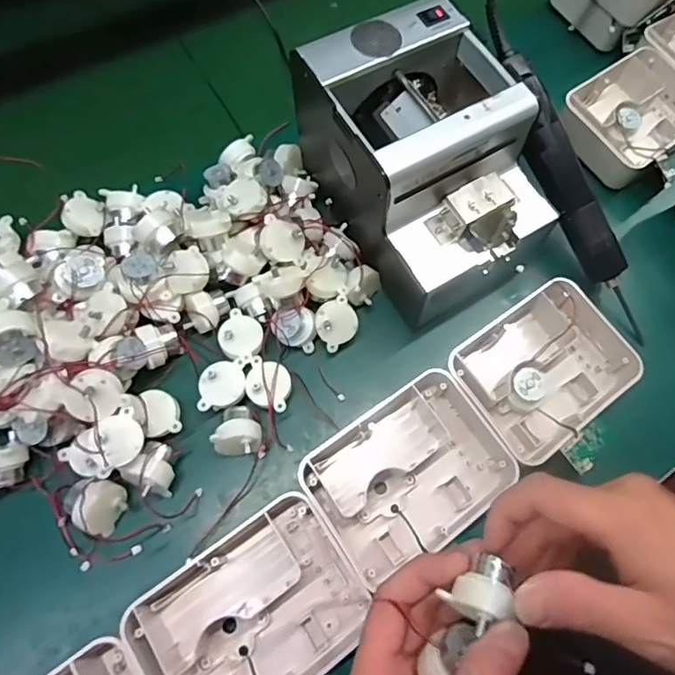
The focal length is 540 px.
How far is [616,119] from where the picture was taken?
45.9 cm

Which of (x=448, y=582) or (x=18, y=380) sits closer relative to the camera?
(x=448, y=582)

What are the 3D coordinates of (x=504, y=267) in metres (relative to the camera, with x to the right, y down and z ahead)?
(0.125, -0.053, 0.390)

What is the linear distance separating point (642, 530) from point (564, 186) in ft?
0.910

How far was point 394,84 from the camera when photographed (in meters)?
0.378

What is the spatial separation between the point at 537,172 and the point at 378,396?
0.224 m

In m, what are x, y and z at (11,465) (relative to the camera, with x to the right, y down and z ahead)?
(-0.212, 0.082, 0.396)

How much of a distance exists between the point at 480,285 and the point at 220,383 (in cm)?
20.4

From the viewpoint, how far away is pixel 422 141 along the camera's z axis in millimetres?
332

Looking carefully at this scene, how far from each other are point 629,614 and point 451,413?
20.3 centimetres

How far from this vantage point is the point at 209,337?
44.0cm

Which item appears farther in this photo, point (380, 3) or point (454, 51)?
point (380, 3)

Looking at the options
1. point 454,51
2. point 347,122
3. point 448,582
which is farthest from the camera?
point 454,51

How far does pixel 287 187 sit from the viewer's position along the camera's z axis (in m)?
0.458

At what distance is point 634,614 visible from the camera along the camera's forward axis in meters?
0.224

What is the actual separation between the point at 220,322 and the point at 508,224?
22.8cm

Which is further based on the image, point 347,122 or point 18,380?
point 18,380

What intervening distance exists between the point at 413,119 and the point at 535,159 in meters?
0.120

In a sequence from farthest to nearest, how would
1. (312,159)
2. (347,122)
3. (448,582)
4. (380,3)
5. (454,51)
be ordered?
(380,3) → (312,159) → (454,51) → (347,122) → (448,582)

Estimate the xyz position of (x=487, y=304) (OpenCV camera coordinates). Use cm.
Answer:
(12.9, -2.9, 45.2)

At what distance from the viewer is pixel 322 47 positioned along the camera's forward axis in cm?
35.3

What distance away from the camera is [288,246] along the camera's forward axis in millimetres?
415

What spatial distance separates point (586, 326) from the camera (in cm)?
43.0
